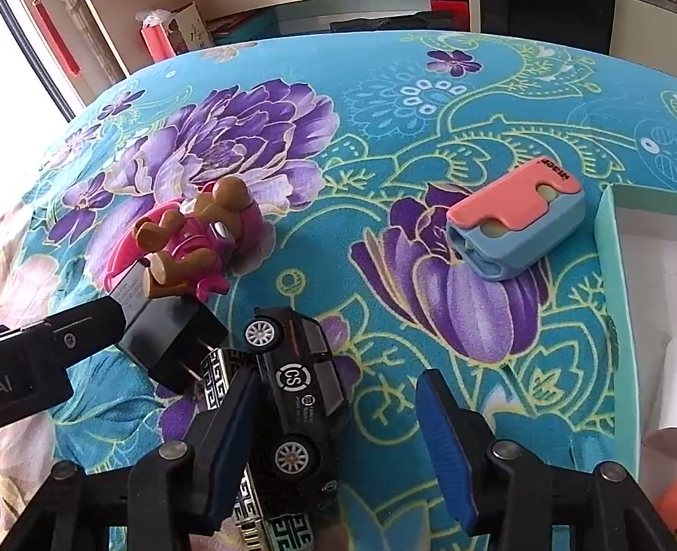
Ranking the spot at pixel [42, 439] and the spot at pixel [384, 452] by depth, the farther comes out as the spot at pixel [42, 439].
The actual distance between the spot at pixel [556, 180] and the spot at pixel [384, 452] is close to 144 millimeters.
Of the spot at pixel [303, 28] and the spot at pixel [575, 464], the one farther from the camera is the spot at pixel [303, 28].
